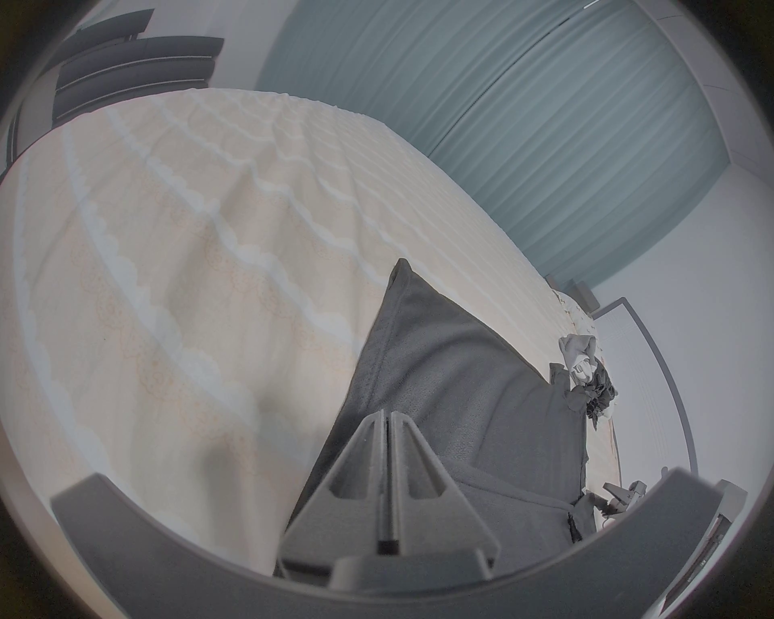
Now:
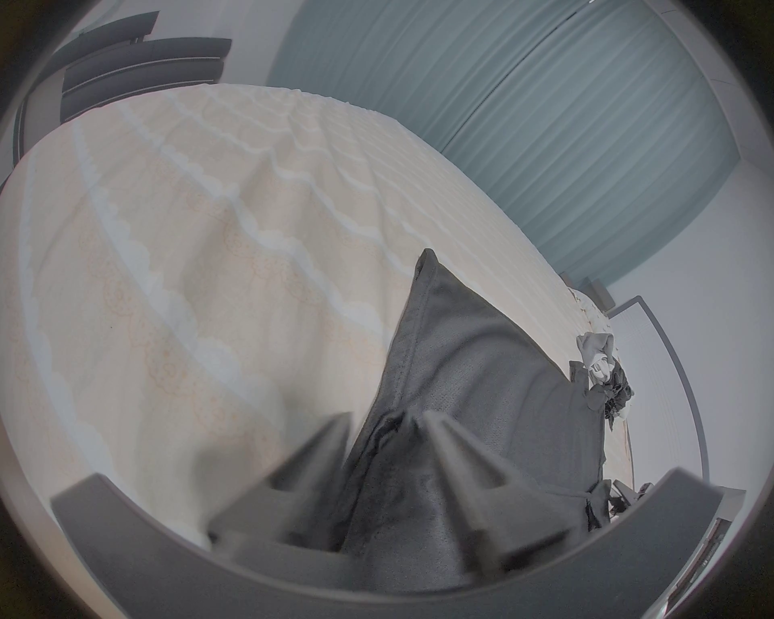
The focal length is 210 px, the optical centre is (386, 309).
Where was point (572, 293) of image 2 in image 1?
[557, 295]
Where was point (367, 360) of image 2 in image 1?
[337, 368]
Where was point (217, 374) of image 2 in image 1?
[199, 382]
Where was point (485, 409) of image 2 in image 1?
[454, 413]
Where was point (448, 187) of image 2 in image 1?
[432, 192]
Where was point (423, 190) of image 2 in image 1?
[405, 197]
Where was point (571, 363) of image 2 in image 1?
[551, 365]
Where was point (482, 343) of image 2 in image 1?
[454, 349]
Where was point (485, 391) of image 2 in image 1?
[454, 396]
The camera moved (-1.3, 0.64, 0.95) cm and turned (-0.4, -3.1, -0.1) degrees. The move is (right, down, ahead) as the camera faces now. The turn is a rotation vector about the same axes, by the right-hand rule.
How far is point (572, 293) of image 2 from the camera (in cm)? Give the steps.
In image 1: (557, 295)
Lens distortion: too large to triangulate
Depth by eye ≈ 112.5 cm
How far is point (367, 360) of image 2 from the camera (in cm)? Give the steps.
In image 1: (337, 368)
Lens distortion: small
Corrected for the turn = (337, 368) rotated by (0.4, 3.1, 0.1) degrees = (349, 366)
Shift in x = 349 - 367 = -18 px
Pixels from centre = 349 - 386 = -37 px
Depth = (focal length × move right - pixels from centre × move ahead) / shift = (210 × (-1.3) - (-37) × 0.95) / (-18) = (-273 - (-35.15)) / (-18) = -237.85 / (-18) = 13.2 cm
